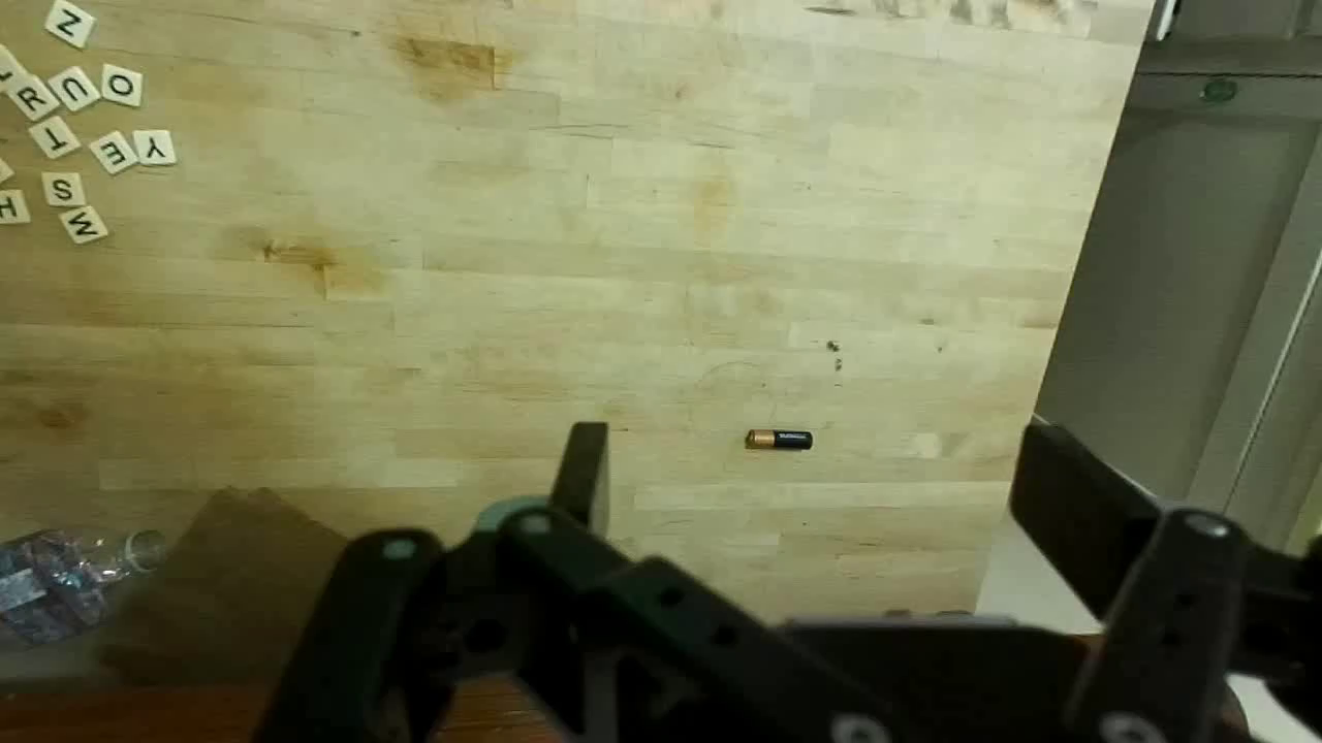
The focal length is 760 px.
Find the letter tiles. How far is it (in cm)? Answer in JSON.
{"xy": [75, 89], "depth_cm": 42.4}
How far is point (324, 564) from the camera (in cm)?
56.8
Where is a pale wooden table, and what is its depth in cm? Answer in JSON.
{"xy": [621, 259], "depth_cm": 52.1}
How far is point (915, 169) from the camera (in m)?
0.535
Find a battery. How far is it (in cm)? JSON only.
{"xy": [778, 440], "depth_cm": 60.0}
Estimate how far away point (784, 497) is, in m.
0.621
